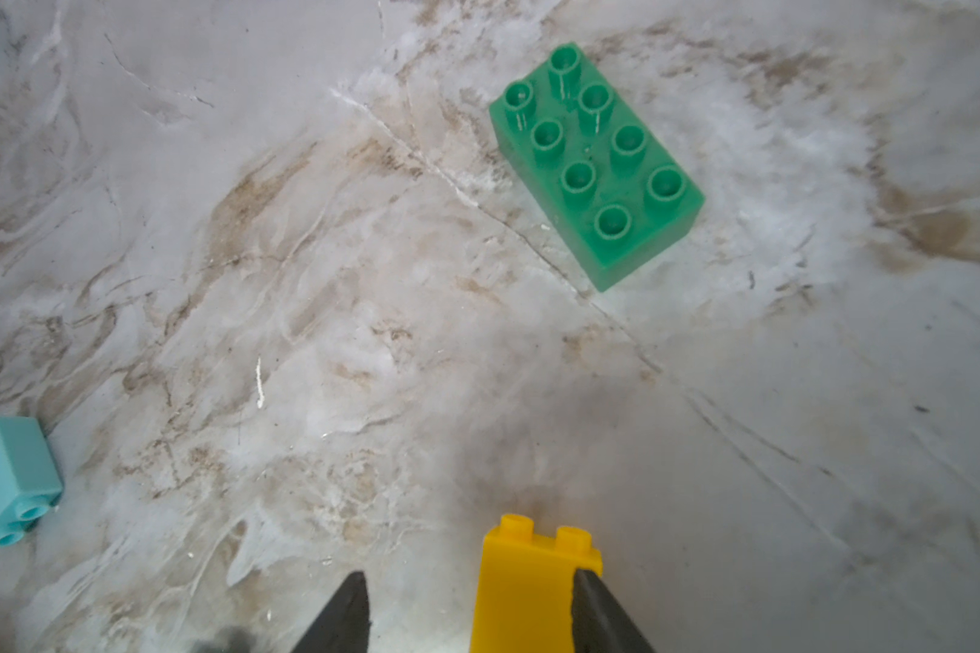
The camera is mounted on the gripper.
### Is the gripper going to be short of the small light-blue brick @ <2, 473> even after moving 40 millimetres in the direction it points?
A: Yes B: No
A

### Find the left/right offset of the small light-blue brick @ <2, 473> relative to the tips of the gripper.
A: left: 192 millimetres B: right: 192 millimetres
A

